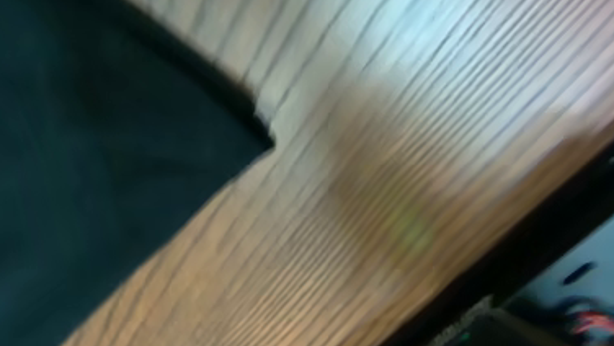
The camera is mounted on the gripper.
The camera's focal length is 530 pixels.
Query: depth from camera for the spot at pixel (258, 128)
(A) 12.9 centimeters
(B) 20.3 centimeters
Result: B
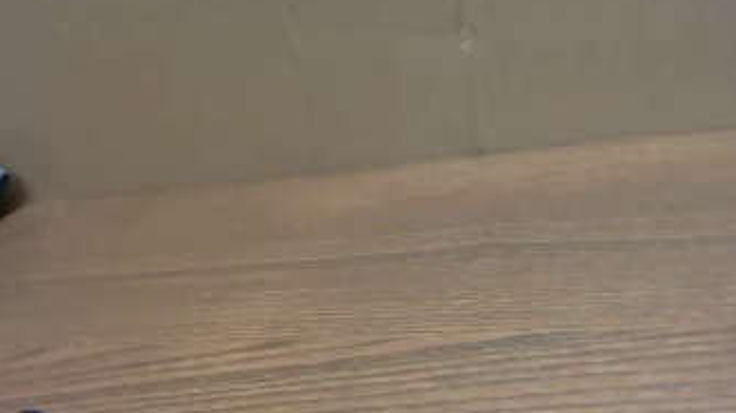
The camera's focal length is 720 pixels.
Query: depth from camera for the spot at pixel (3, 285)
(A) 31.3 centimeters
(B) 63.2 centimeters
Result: B
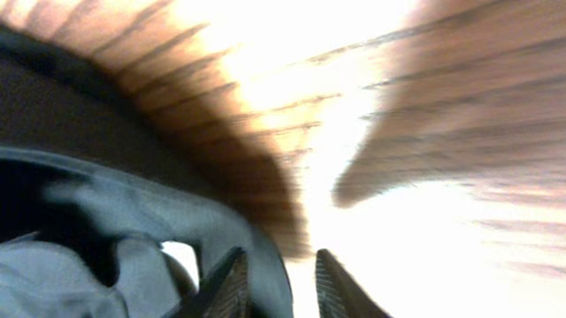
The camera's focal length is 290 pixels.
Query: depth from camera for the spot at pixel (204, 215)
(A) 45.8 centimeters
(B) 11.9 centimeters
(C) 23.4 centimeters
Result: B
